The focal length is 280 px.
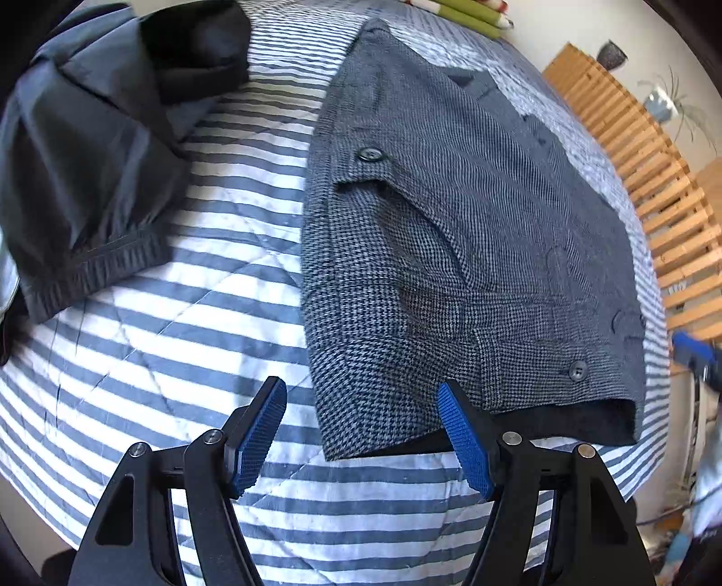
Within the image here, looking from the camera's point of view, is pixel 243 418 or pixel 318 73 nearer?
pixel 243 418

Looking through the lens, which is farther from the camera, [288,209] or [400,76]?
[400,76]

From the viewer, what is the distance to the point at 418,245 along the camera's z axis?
0.483 feet

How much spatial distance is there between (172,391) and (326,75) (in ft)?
1.039

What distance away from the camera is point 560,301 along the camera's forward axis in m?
0.162

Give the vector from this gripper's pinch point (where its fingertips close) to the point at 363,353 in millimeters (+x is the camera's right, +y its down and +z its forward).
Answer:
(1, -15, -15)

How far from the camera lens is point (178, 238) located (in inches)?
5.35

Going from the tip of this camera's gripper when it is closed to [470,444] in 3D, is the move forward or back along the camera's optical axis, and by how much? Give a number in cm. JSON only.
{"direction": "back", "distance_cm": 6.3}

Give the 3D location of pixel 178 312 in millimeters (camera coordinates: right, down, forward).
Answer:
(-99, 3, 125)

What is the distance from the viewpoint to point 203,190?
0.148m

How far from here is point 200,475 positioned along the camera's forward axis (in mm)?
48

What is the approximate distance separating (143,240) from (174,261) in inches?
0.94

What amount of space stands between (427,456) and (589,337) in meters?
0.153

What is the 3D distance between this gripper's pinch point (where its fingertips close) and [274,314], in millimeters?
55

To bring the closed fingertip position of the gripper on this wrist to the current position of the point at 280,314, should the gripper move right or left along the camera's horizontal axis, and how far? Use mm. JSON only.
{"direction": "left", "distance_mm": 42}

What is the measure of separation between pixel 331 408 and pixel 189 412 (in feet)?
0.242

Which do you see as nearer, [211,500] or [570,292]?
[211,500]

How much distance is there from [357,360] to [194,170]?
0.549 feet

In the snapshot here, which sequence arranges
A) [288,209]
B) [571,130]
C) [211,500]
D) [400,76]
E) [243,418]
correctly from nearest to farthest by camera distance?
[211,500] < [243,418] < [288,209] < [400,76] < [571,130]

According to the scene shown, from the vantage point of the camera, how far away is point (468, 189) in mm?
172

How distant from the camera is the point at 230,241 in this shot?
14.4cm

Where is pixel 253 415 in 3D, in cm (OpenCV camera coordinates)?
(-3.2, 3.3, 7.3)

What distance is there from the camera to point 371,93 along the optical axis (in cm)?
18.5

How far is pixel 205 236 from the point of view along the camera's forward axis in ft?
0.462

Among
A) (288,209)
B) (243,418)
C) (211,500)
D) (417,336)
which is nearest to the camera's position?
(211,500)

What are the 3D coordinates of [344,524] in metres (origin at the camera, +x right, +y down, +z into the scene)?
(-0.009, 0.113, 0.111)

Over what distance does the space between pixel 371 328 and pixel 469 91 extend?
1.060 feet
